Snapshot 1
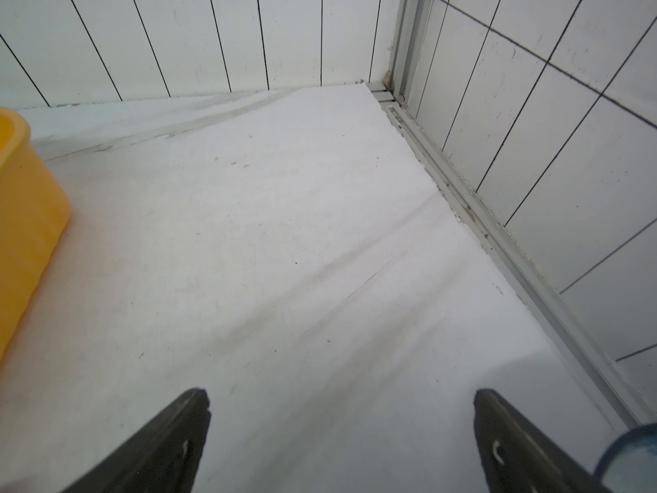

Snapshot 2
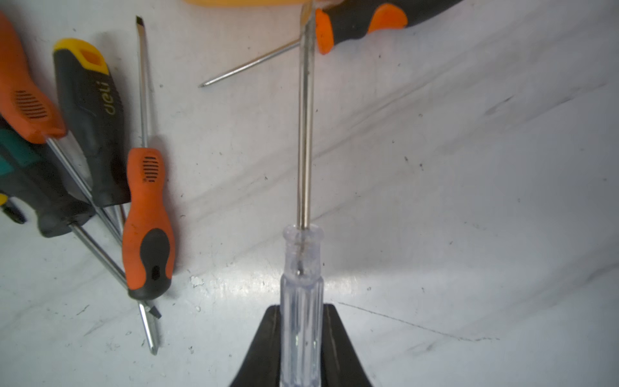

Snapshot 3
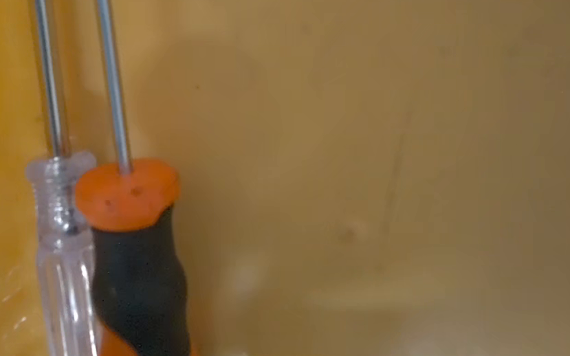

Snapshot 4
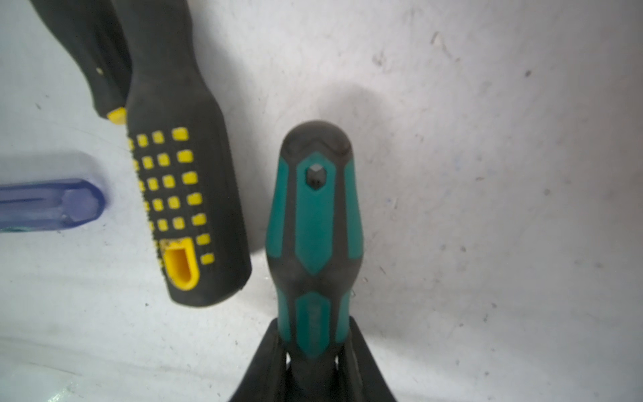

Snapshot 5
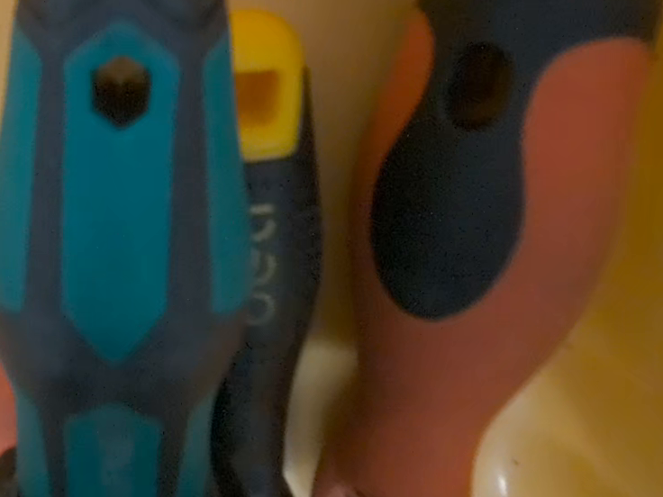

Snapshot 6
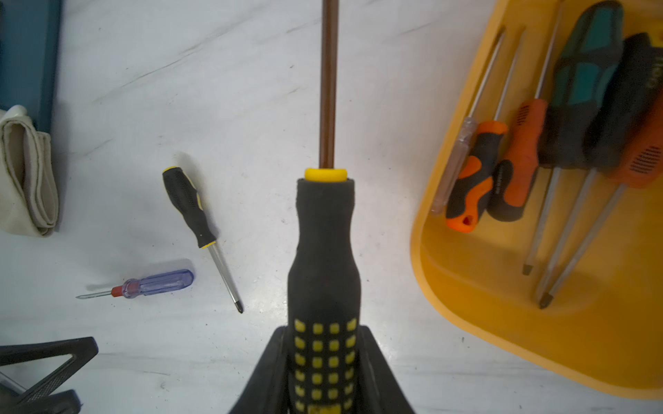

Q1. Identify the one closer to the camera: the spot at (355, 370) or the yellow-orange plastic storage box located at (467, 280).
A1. spot at (355, 370)

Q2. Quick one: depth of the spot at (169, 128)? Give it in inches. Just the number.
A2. 10.0

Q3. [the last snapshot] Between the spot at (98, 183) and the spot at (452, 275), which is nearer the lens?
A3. spot at (452, 275)

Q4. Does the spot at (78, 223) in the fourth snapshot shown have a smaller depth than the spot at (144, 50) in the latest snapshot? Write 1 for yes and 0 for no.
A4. 1

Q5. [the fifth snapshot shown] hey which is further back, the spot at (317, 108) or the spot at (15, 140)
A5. spot at (317, 108)

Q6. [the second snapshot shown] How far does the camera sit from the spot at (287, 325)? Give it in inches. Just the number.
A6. 3.1

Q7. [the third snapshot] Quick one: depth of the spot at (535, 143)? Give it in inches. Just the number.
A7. 3.5

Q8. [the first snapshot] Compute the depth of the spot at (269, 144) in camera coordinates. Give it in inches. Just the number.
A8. 11.6

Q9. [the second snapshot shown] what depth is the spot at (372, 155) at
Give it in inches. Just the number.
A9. 5.0

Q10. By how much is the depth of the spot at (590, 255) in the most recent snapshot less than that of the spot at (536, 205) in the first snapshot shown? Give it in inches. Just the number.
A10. 3.7

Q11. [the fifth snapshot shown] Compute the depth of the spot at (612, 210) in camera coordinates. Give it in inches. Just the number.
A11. 3.6

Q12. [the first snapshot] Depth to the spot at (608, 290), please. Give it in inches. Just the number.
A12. 7.9

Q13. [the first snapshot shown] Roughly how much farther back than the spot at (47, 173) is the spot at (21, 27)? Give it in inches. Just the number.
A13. 3.6

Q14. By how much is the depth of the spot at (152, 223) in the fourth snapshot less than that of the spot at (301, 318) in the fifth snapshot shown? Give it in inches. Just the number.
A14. 1.0

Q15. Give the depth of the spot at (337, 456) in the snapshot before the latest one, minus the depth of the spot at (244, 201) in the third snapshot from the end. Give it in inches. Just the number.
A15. 0.9

